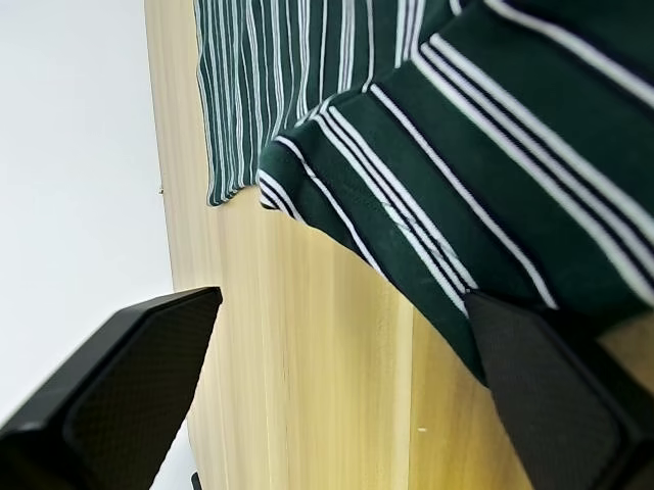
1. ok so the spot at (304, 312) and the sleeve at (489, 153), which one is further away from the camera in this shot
The spot at (304, 312)
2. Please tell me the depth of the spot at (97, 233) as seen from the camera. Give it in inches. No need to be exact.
27 inches
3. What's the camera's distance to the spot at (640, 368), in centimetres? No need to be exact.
7 centimetres
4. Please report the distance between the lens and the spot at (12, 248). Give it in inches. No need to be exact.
23 inches
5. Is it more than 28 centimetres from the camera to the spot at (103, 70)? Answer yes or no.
Yes
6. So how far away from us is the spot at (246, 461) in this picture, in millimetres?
334 millimetres
